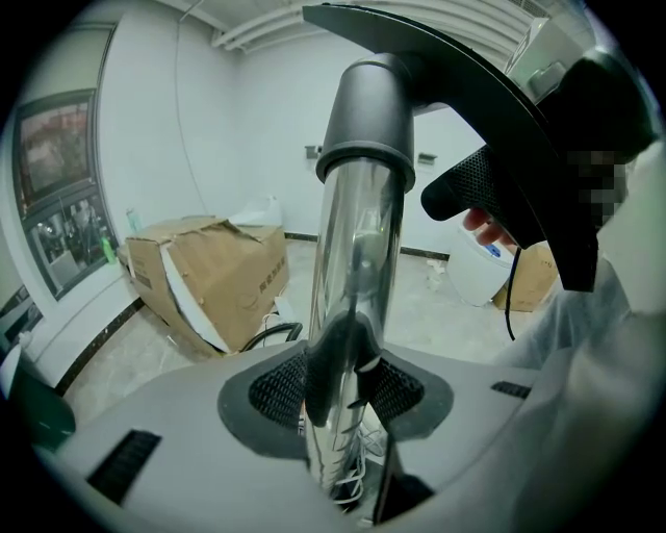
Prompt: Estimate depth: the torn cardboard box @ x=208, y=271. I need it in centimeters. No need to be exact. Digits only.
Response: 49

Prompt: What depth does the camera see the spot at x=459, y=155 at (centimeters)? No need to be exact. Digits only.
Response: 114

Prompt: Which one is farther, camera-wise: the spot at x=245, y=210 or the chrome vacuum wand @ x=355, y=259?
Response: spot at x=245, y=210

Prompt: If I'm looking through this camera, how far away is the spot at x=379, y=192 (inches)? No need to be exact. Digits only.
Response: 3

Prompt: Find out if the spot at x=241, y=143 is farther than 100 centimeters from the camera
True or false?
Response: true

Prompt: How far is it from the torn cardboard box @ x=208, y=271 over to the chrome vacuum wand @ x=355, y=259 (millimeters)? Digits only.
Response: 646

